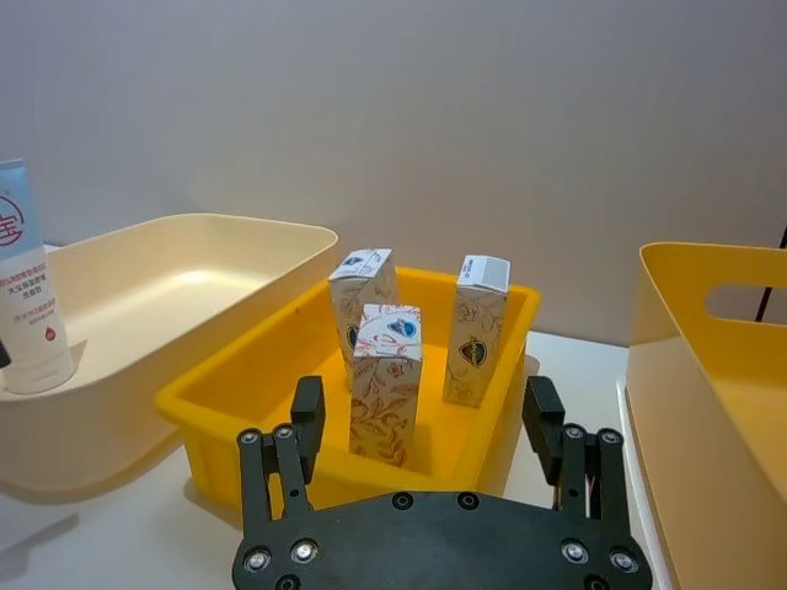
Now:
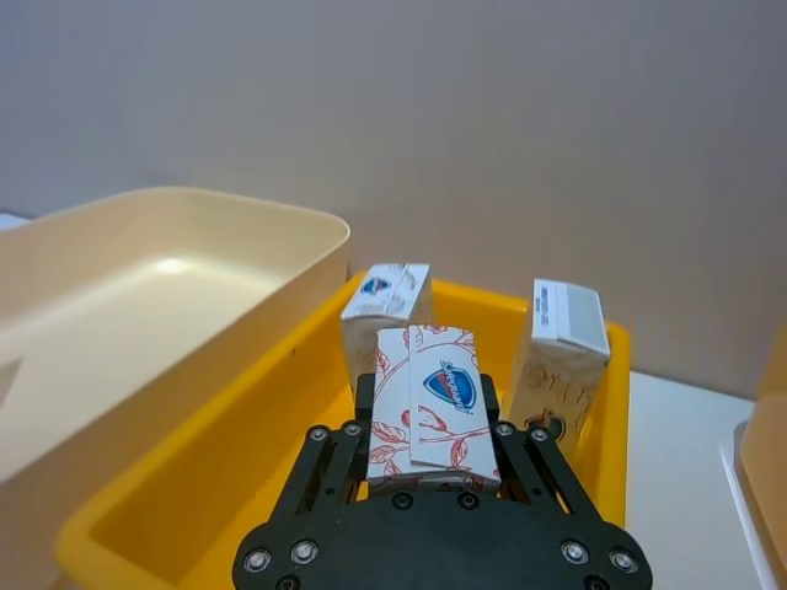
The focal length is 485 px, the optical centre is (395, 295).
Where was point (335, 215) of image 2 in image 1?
[326, 227]
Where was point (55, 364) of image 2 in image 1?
[111, 344]
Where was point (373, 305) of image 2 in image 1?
[350, 270]
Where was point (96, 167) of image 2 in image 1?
[130, 200]
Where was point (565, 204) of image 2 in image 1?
[496, 207]
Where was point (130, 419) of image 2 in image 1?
[188, 349]
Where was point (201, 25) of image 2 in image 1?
[220, 86]
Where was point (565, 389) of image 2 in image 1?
[481, 320]
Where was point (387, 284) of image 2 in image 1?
[361, 259]
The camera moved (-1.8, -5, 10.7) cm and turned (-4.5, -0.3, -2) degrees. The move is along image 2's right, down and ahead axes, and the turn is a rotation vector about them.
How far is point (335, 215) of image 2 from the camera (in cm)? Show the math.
In image 1: (326, 227)
Lens distortion: small
With the camera's turn undone = (326, 227) rotated by (4.5, 0.3, 2) degrees = (331, 185)
Disparity in y = 185 - 215 = -30 px
Pixels from centre = 185 - 295 = -110 px
Depth = (focal length × move down - pixels from centre × move ahead) / disparity = (485 × (-5) - (-110) × 10.7) / (-30) = (-2425 - (-1177)) / (-30) = -1248 / (-30) = 41.6 cm
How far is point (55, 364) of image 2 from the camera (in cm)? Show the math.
In image 1: (111, 344)
Lens distortion: small
With the camera's turn undone = (111, 344) rotated by (4.5, 0.3, 2) degrees = (115, 296)
Disparity in y = 296 - 364 = -68 px
Pixels from centre = 296 - 295 = 1 px
Depth = (focal length × move down - pixels from centre × move ahead) / disparity = (485 × (-5) - 1 × 10.7) / (-68) = (-2425 - 10.7) / (-68) = -2435.7 / (-68) = 35.8 cm
